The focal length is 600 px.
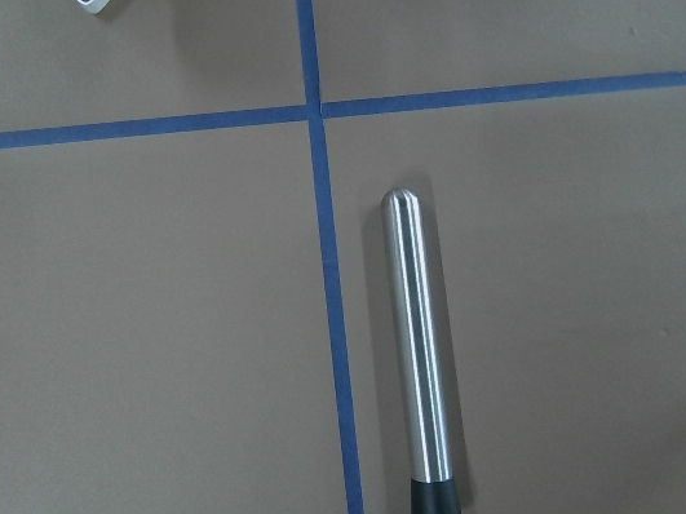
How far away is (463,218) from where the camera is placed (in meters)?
0.379

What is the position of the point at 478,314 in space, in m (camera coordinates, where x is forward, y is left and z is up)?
(0.380, -0.085, -0.036)

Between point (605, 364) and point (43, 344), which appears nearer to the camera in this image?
point (43, 344)

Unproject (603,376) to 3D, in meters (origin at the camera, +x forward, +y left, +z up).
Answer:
(0.385, -0.164, -0.075)

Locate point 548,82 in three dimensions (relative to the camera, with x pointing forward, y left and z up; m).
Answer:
(0.383, -0.129, 0.110)

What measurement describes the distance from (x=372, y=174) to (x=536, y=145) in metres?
0.105

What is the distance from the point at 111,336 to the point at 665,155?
365 millimetres

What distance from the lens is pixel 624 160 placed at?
0.386 m

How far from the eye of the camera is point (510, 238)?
381mm

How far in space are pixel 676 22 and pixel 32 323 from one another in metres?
0.445

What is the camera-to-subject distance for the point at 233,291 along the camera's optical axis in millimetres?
369

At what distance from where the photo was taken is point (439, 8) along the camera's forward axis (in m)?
0.378

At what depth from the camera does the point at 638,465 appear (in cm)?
38.7

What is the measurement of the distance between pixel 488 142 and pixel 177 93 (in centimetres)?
19.6

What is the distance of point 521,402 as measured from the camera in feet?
1.252

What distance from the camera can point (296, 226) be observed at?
1.219 ft

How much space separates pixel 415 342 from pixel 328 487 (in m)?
0.105

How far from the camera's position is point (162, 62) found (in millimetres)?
365

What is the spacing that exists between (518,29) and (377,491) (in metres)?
0.303
